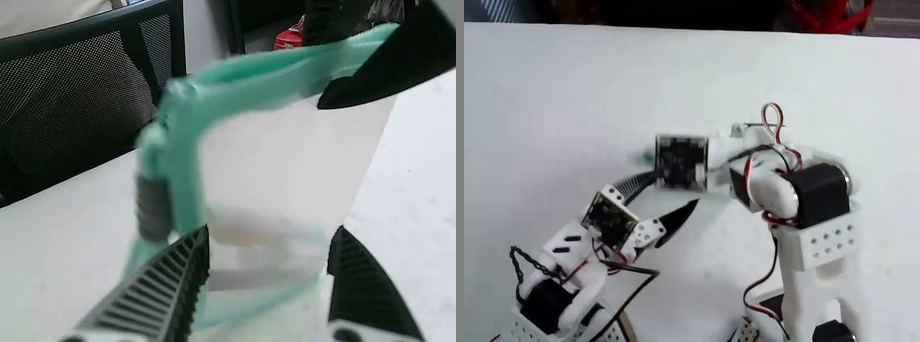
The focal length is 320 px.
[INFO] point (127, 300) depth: 9 centimeters
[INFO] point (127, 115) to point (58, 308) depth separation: 35 centimeters
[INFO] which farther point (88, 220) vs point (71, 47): Point (71, 47)
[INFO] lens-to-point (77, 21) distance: 50 centimeters
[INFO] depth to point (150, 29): 59 centimeters
